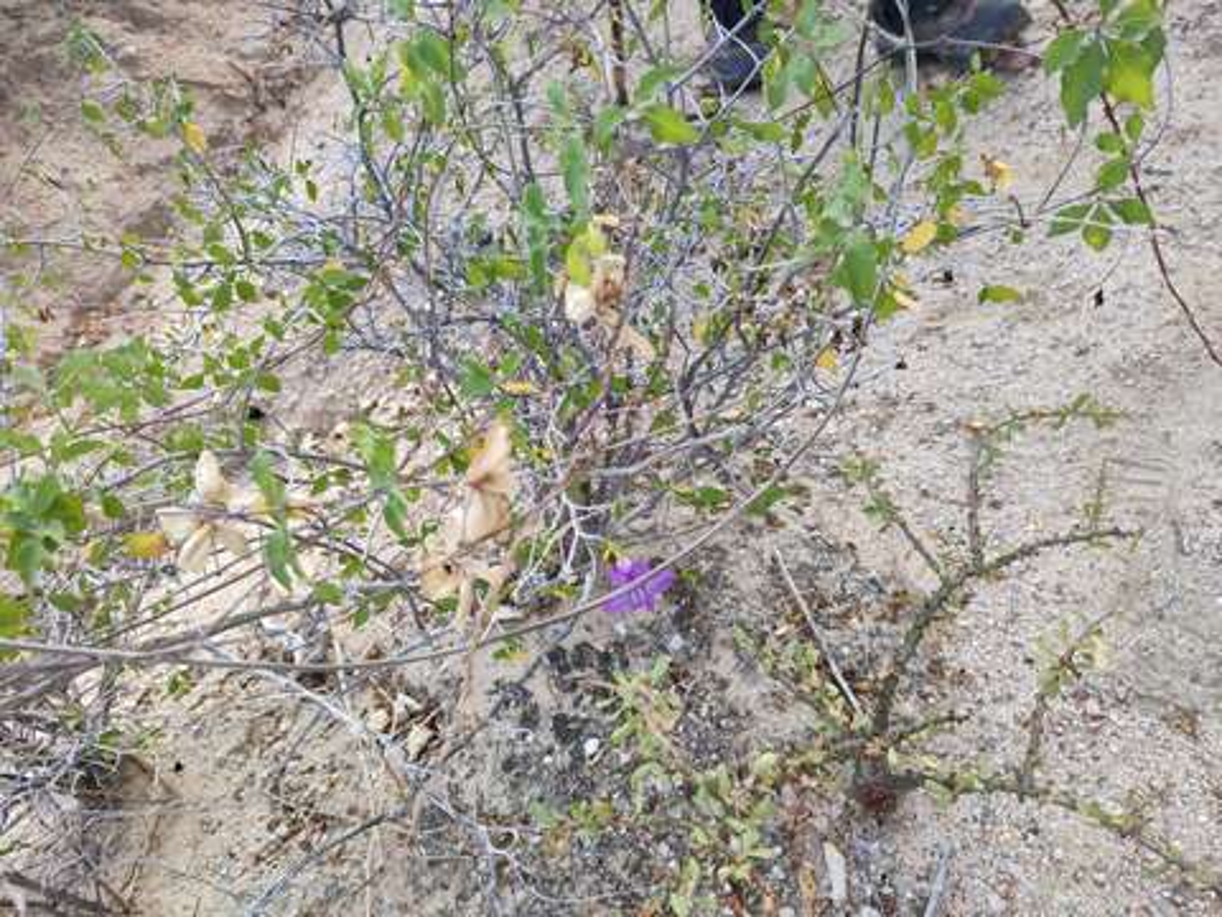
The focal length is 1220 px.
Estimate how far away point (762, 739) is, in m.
0.797
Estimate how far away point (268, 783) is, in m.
0.899
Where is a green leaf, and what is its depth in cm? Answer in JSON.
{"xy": [576, 177], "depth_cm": 54.2}
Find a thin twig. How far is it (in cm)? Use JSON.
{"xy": [818, 638], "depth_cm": 83.7}
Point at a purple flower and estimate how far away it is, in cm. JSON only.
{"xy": [637, 592], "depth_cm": 82.6}
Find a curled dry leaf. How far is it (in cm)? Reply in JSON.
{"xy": [607, 304], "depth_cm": 54.3}
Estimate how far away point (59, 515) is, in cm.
53.2
